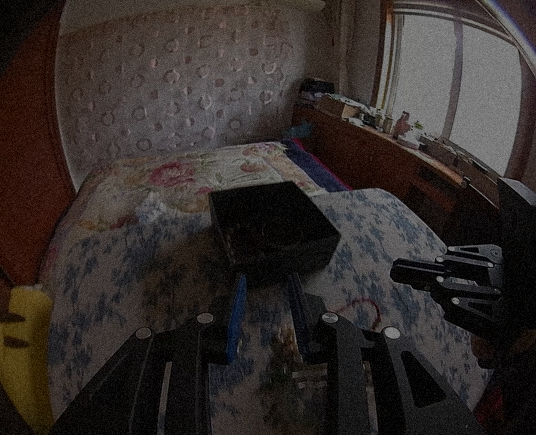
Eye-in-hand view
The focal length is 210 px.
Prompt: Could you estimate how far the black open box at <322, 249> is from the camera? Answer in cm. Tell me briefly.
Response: It's roughly 22.2 centimetres from the lens.

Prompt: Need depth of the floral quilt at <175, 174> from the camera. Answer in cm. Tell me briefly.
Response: Somewhere near 101.2 centimetres.

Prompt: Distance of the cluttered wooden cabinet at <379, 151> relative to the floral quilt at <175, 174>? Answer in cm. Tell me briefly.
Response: Looks like 135.7 centimetres.

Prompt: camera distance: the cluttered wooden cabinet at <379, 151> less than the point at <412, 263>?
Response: No.

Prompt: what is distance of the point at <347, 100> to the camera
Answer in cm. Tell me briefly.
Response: Looks like 146.9 centimetres.

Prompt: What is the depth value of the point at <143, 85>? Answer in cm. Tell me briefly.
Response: About 125.2 centimetres.

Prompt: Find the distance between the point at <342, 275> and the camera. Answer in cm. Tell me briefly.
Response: Approximately 25.0 centimetres.

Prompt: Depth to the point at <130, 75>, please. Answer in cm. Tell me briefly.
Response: 112.6 centimetres.

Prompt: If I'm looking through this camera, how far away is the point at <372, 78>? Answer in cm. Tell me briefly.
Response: Roughly 139.3 centimetres.

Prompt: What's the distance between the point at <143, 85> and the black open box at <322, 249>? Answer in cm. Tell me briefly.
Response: Close to 201.7 centimetres.

